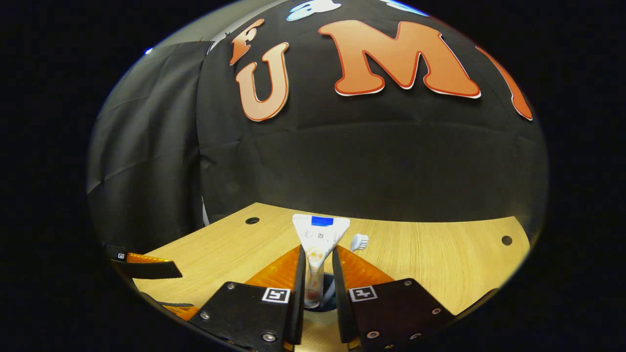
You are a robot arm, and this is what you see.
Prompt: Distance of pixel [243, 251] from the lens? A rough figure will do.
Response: 0.33 m.

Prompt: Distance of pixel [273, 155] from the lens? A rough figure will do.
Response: 0.49 m.

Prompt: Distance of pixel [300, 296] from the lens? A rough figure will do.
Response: 0.07 m.

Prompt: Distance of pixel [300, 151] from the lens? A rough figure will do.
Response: 0.43 m.

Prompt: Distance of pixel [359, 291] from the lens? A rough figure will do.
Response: 0.06 m.

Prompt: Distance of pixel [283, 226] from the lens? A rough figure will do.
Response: 0.44 m.

